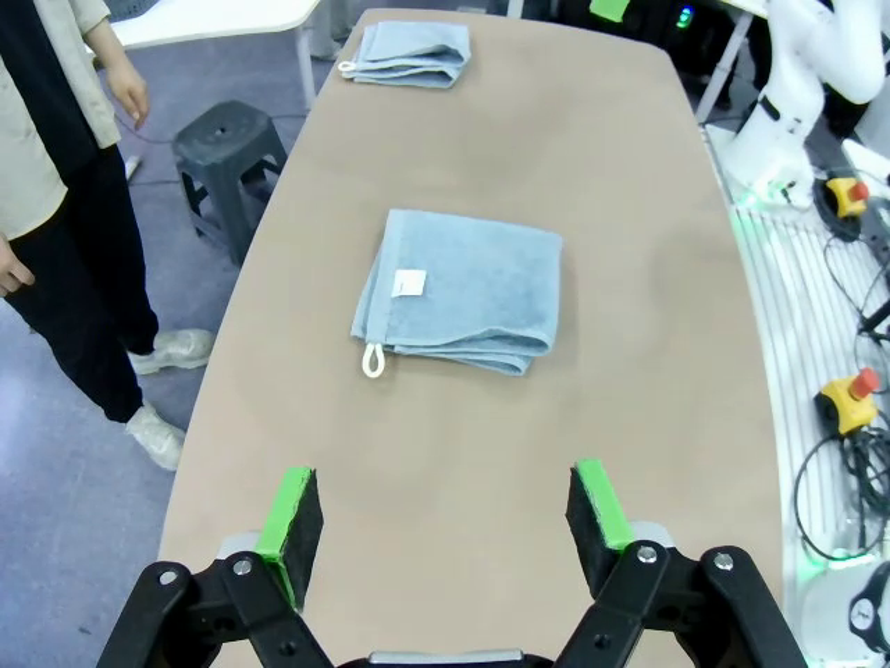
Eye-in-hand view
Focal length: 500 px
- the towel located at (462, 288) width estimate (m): 0.197
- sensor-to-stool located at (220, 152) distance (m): 1.240
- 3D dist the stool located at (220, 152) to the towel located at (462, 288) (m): 1.081
